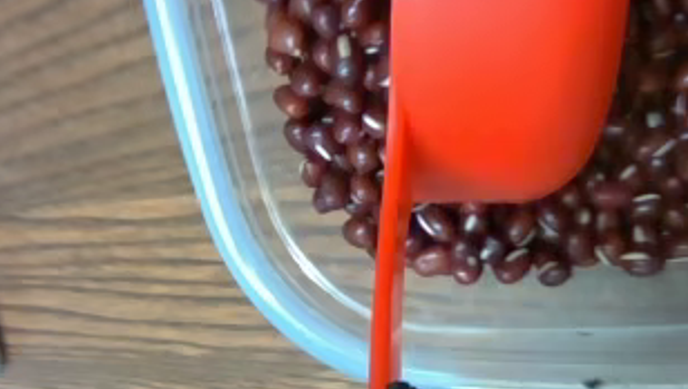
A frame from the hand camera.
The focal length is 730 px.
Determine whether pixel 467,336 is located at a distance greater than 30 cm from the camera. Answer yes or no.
No.
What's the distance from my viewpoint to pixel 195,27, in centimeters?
Maybe 12.8 cm.
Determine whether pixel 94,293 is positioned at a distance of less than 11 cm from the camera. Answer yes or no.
No.
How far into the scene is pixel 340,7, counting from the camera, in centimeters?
It's roughly 12.9 cm from the lens.
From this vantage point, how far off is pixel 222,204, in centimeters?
The depth is 13.1 cm.
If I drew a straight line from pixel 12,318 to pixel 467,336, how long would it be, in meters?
roughly 0.221 m
